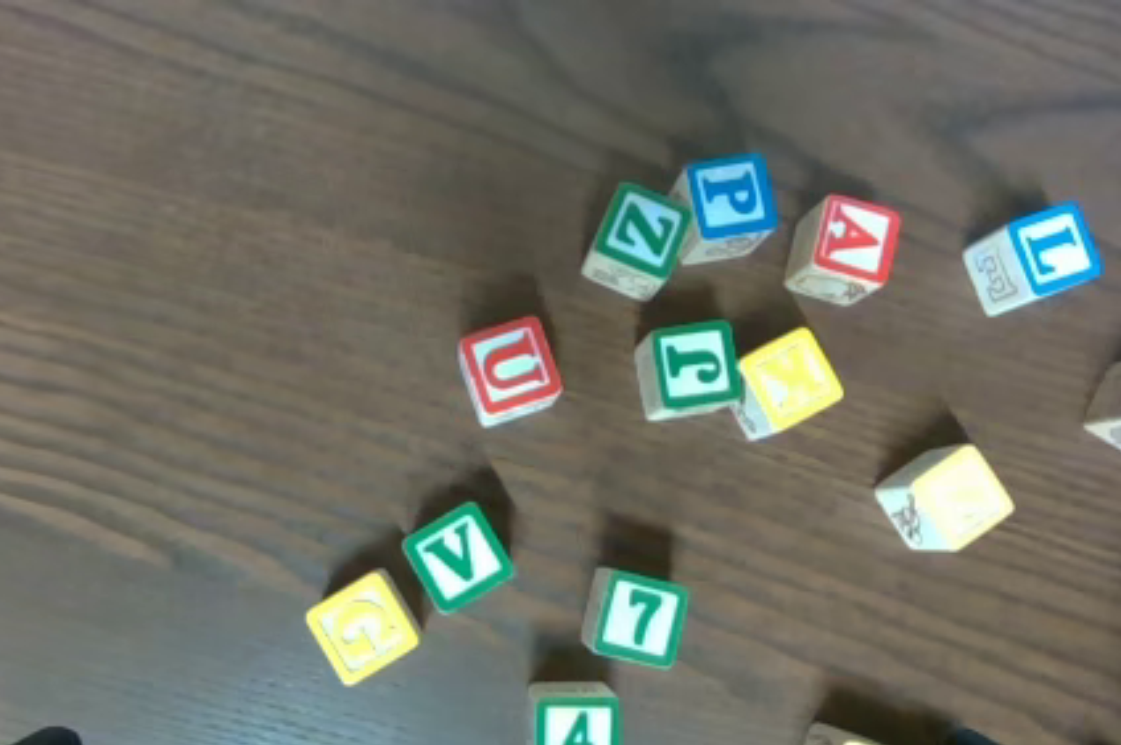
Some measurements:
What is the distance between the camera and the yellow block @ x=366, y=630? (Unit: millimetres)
The camera is 300 millimetres from the yellow block @ x=366, y=630.
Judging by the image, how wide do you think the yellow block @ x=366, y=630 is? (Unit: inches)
1.3 inches wide.
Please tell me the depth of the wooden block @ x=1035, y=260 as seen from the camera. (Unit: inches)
It's 12.7 inches away.
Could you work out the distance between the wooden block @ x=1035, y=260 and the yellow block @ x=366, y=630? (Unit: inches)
It's about 11.2 inches.
